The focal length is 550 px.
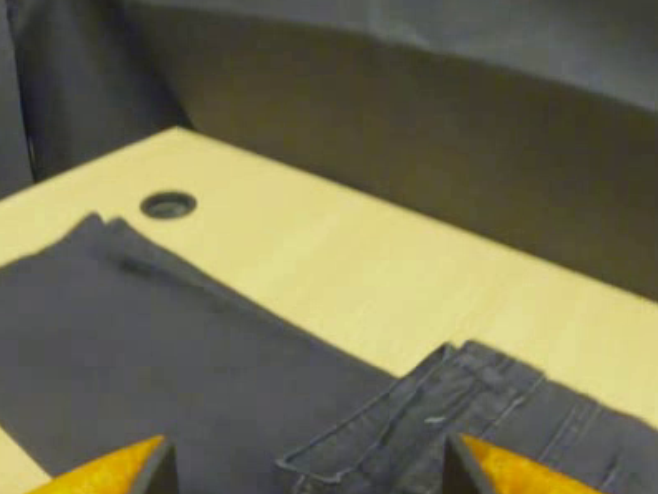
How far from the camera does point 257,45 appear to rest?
48.1 cm

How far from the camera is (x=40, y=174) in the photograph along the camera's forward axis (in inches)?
27.36

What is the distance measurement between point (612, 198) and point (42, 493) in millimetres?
411

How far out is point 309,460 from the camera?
0.246 metres

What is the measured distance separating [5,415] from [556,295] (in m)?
0.406

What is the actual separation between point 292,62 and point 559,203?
0.280 meters

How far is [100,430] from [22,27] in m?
0.602

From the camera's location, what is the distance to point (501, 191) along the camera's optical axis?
429 millimetres

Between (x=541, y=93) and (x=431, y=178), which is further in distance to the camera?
(x=431, y=178)

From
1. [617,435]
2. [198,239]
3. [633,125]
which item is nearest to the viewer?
[617,435]

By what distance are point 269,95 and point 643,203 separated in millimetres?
368

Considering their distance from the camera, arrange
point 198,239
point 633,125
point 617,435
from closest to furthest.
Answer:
point 617,435 < point 633,125 < point 198,239

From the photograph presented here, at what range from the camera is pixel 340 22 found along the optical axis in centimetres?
41.9

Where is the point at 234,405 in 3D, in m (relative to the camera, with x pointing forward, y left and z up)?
(0.278, 0.051, -0.099)

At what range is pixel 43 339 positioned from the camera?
298 millimetres

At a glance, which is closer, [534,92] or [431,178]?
[534,92]

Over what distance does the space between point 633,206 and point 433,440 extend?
0.869 ft

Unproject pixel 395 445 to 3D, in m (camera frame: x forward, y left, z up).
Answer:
(0.243, -0.033, -0.110)

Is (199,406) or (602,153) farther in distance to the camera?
(602,153)

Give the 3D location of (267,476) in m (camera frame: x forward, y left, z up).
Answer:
(0.239, 0.030, -0.129)

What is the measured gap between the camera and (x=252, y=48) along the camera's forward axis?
1.595 feet

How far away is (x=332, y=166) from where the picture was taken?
0.525 metres

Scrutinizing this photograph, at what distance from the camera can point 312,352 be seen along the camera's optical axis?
0.323m
